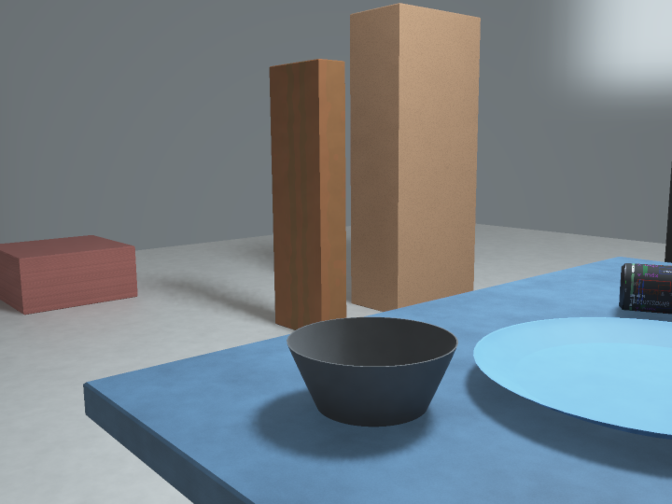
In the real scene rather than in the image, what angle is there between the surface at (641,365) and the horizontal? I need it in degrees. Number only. 0
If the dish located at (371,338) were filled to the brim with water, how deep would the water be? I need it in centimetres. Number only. 4.6
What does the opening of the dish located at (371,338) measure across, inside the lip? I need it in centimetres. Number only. 12.1
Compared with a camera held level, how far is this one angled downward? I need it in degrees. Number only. 9
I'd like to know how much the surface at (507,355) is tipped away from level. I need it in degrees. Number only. 25
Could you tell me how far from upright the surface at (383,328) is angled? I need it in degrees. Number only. 22
